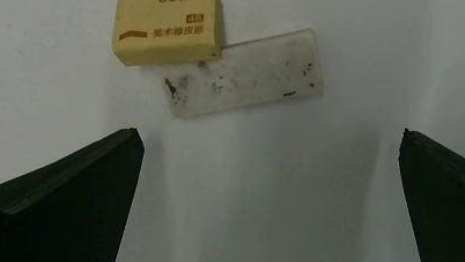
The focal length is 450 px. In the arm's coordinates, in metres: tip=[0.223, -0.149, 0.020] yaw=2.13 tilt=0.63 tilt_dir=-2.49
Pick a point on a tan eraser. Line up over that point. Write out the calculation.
Tan eraser: pixel (168, 23)
Going straight down, the gripper lands at: (271, 124)
Error right in the picture ≈ -0.029 m
Error up in the picture ≈ 0.038 m
Picture right, in the arm's axes = (cos(yaw), sin(yaw)) = (cos(2.13), sin(2.13)) = (-0.531, 0.848)
Picture up, in the arm's axes = (-sin(yaw), cos(yaw)) = (-0.848, -0.531)
Move = error right · picture right + error up · picture up = -0.029 · (-0.531, 0.848) + 0.038 · (-0.848, -0.531) = (-0.017, -0.045) m
New position = tip + move = (0.223, -0.149) + (-0.017, -0.045) = (0.206, -0.194) m
Distance to move = √((-0.017)² + (-0.045)²) = 0.048 m
Lined up already (within 0.02 m)? 0.048 ≥ 0.02, so no
